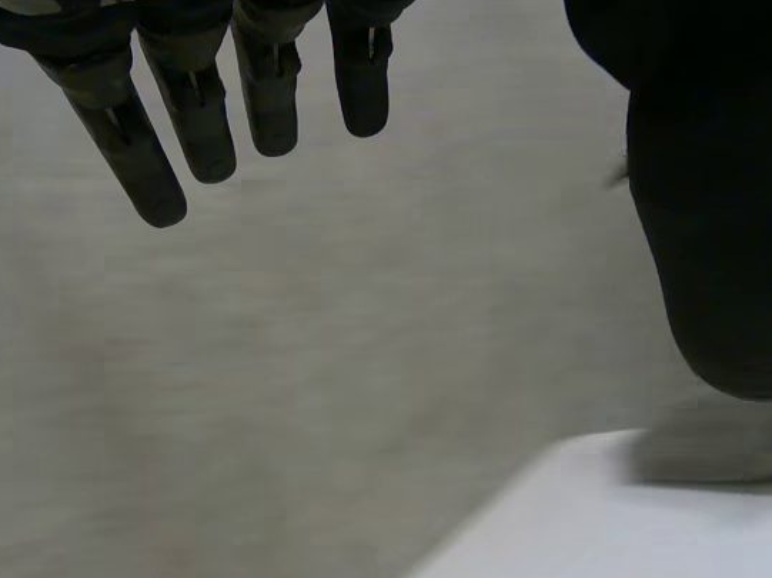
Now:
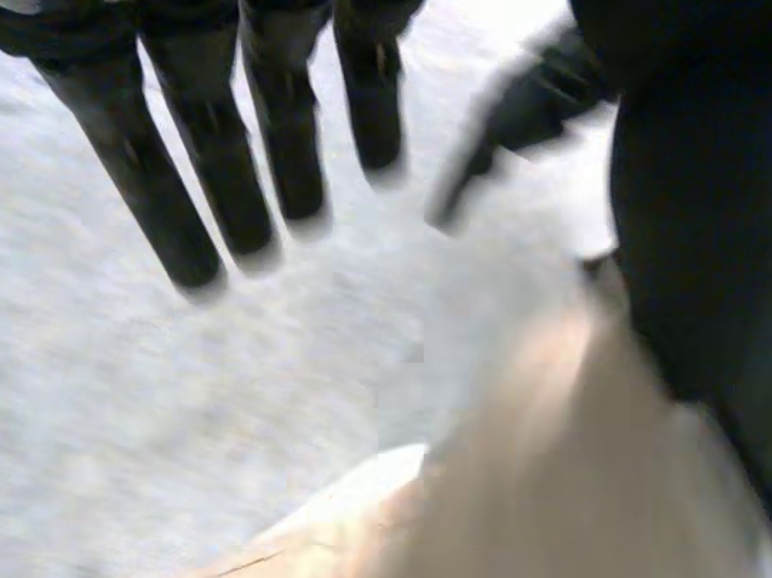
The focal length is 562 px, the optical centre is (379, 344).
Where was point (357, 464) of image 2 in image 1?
[532, 451]
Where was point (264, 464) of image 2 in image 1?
[461, 456]
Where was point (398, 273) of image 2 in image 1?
[552, 272]
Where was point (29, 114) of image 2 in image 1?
[265, 185]
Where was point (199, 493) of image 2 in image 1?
[416, 483]
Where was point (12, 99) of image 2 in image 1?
[253, 174]
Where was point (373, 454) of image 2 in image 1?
[544, 441]
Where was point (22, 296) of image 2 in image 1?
[280, 336]
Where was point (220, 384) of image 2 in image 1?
[422, 391]
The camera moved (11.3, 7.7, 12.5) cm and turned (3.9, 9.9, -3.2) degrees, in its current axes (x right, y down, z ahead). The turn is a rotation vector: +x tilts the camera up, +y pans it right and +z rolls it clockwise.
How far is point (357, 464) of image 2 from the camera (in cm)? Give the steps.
Match in image 1: (532, 451)
Lens distortion: small
Without the rotation = (532, 451) rotated by (-3.9, -9.9, 3.2) degrees = (426, 493)
Parallax in x = 426 - 357 = 69 px
Pixels from centre = 426 - 379 = 47 px
Depth = (focal length * move right - pixels from centre * move ahead) / parallax = (562 * 11.3 - 47 * 12.5) / 69 = (6350.6 - 587.5) / 69 = 5763.1 / 69 = 83.5 cm
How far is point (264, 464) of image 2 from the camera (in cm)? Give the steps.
Match in image 1: (461, 456)
Lens distortion: small
Without the rotation = (461, 456) rotated by (-3.9, -9.9, 3.2) degrees = (356, 497)
Parallax in x = 356 - 264 = 92 px
Pixels from centre = 356 - 379 = -23 px
Depth = (focal length * move right - pixels from centre * move ahead) / parallax = (562 * 11.3 - (-23) * 12.5) / 92 = (6350.6 - (-287.5)) / 92 = 6638.1 / 92 = 72.2 cm
